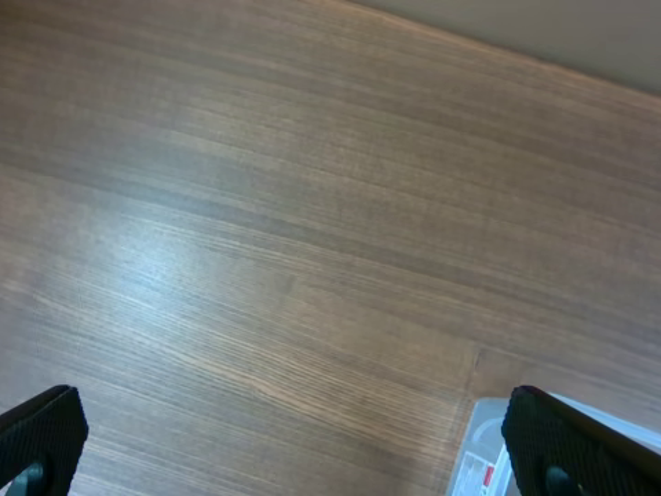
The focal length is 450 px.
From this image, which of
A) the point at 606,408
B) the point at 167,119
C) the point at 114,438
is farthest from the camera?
the point at 167,119

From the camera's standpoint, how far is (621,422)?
1.201ft

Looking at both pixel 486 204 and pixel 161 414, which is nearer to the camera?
pixel 161 414

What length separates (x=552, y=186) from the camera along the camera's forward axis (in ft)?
1.353

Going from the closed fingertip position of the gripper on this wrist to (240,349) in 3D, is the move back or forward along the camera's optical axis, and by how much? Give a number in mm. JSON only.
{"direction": "forward", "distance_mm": 268}

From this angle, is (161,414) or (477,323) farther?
(477,323)

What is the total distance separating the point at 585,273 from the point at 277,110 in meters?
0.307

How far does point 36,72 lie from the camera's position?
0.414 meters

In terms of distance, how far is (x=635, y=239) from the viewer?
405 millimetres

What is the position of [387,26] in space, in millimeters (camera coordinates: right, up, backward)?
(56, 218, -444)

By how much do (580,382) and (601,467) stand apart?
0.351 m

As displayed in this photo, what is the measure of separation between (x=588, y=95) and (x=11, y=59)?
0.559 metres

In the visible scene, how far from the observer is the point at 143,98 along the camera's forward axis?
41.3 cm

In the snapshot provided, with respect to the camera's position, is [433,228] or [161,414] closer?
[161,414]

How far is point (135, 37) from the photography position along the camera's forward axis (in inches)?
16.87

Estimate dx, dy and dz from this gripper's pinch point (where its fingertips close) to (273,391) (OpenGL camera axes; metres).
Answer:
(-0.038, -0.082, -0.262)

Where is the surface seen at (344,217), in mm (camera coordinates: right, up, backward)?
(12, 27, -395)

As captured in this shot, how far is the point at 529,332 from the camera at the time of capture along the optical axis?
380mm

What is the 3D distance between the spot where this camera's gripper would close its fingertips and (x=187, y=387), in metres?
0.291

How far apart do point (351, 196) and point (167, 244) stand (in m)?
0.167

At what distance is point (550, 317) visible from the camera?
0.384 metres

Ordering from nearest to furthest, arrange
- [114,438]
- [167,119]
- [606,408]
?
1. [114,438]
2. [606,408]
3. [167,119]

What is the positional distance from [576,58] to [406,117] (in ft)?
0.573

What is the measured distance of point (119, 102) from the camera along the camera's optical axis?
0.411 metres

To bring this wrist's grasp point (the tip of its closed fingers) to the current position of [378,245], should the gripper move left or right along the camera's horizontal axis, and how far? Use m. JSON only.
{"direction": "right", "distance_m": 0.048}

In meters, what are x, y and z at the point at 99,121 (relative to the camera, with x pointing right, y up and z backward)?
(-0.217, 0.119, -0.405)

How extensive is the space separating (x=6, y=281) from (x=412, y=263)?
1.152ft
